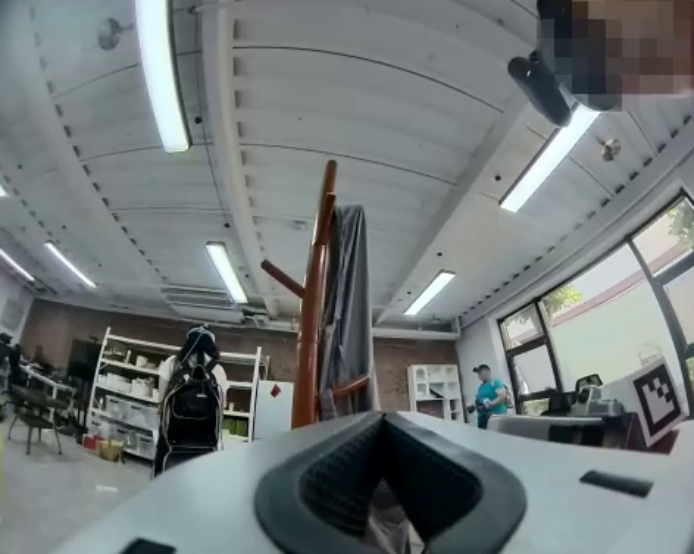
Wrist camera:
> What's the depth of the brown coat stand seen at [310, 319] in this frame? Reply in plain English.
The distance from the camera to the brown coat stand seen at [310, 319] is 1.1 ft.
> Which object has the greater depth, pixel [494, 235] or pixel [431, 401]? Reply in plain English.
Of pixel [494, 235] and pixel [431, 401], the one sitting further away is pixel [431, 401].
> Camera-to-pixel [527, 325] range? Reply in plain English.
The distance between the camera and pixel [527, 325] comes out to 9.8 ft.
